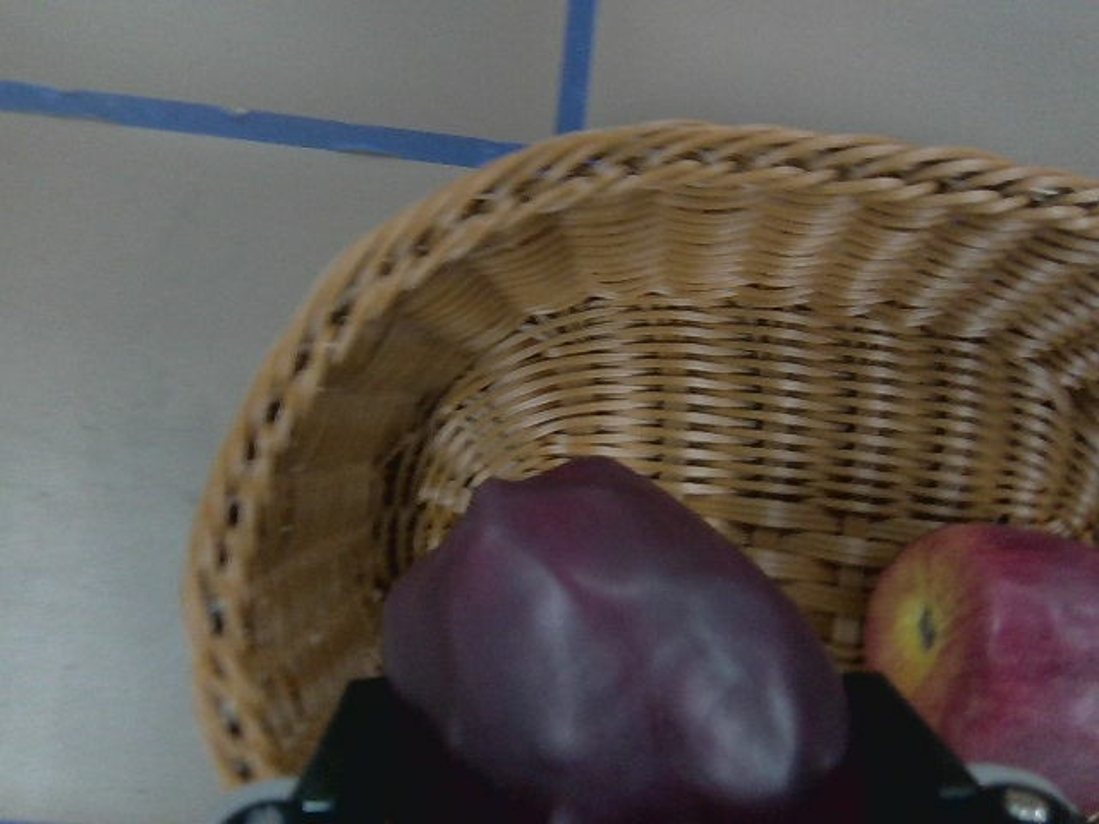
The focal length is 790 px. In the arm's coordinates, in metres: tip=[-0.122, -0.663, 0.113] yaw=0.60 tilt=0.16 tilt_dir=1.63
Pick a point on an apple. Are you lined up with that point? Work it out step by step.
Apple: pixel (1005, 677)
Spot straight below the gripper: (613, 704)
Gap right in the picture ≈ 0.111 m
Gap up in the picture ≈ -0.012 m (as if seen from straight overhead; perspective puts the point's pixel above the landing spot)
Picture right, in the arm's axes = (cos(yaw), sin(yaw)) = (cos(0.60), sin(0.60)) = (0.825, 0.565)
Picture up, in the arm's axes = (-sin(yaw), cos(yaw)) = (-0.565, 0.825)
Move = gap right × picture right + gap up × picture up = 0.111 × (0.825, 0.565) + (-0.012) × (-0.565, 0.825) = (0.098, 0.053) m
Goal = tip + move = (-0.122, -0.663) + (0.098, 0.053) = (-0.024, -0.610) m
Length of the move = √(0.098² + 0.053²) = 0.111 m
Lined up (within 0.02 m)? 0.111 ≥ 0.02, so no
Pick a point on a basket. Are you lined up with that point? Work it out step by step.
Basket: pixel (830, 333)
Spot straight below the gripper: (613, 704)
Gap right in the picture ≈ 0.091 m
Gap up in the picture ≈ 0.088 m
Picture right, in the arm's axes = (cos(yaw), sin(yaw)) = (cos(0.60), sin(0.60)) = (0.825, 0.565)
Picture up, in the arm's axes = (-sin(yaw), cos(yaw)) = (-0.565, 0.825)
Move = gap right × picture right + gap up × picture up = 0.091 × (0.825, 0.565) + 0.088 × (-0.565, 0.825) = (0.025, 0.124) m
Goal = tip + move = (-0.122, -0.663) + (0.025, 0.124) = (-0.097, -0.539) m
Length of the move = √(0.025² + 0.124²) = 0.126 m
Lined up (within 0.02 m)? 0.126 ≥ 0.02, so no
